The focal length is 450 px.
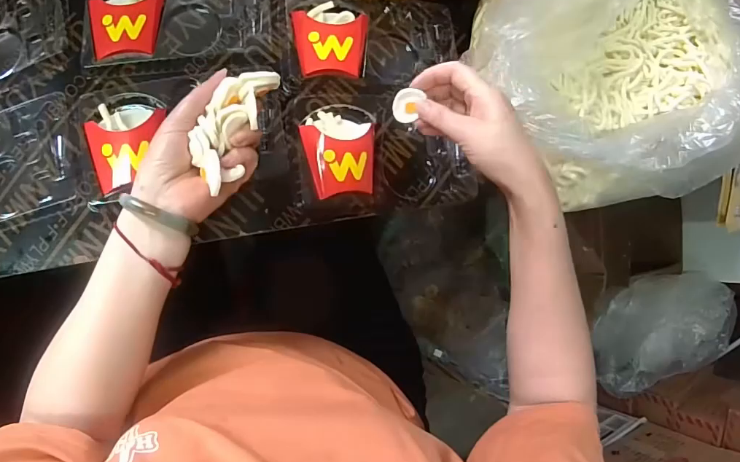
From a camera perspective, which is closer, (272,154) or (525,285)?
(525,285)

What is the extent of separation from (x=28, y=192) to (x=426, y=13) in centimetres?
48.2

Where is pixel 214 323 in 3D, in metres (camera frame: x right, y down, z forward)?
(-0.230, 0.139, 0.630)

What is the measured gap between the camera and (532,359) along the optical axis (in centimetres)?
36.5

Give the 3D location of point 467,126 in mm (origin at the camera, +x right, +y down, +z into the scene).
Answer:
(81, -85, 354)

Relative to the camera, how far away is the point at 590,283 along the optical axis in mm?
859

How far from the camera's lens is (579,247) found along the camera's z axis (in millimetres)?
843

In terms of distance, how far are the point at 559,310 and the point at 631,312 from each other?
108.9 centimetres

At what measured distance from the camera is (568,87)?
1.572 ft

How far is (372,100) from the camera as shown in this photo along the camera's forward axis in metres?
0.47

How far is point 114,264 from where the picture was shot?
0.940 ft

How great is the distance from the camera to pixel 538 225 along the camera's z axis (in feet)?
1.10

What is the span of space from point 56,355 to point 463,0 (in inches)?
22.95

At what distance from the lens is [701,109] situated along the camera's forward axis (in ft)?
1.32

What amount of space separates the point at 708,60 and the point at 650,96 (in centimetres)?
12.7

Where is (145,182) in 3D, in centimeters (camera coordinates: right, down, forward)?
(-16.4, -3.7, 29.8)

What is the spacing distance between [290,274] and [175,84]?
12.04 inches

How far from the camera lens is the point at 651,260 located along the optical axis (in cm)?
121.5

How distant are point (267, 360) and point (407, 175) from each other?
0.24 meters
